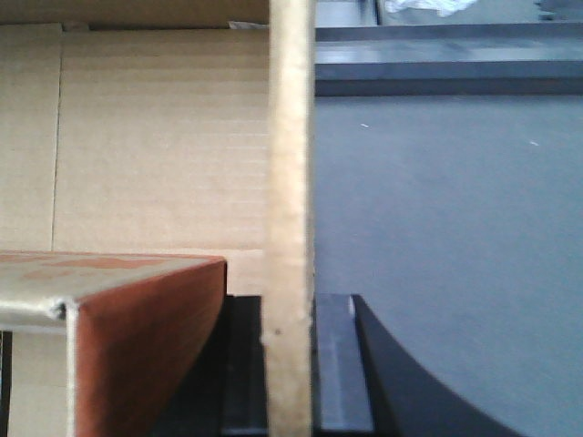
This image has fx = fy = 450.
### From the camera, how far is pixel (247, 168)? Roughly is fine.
Around 27 centimeters.

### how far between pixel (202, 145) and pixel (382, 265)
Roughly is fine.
About 40 centimeters.

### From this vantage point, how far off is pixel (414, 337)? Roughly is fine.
Depth: 55 centimeters.

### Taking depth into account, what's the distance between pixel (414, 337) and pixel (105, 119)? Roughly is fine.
Around 43 centimeters.

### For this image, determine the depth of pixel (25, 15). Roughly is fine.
Somewhere near 27 centimeters.

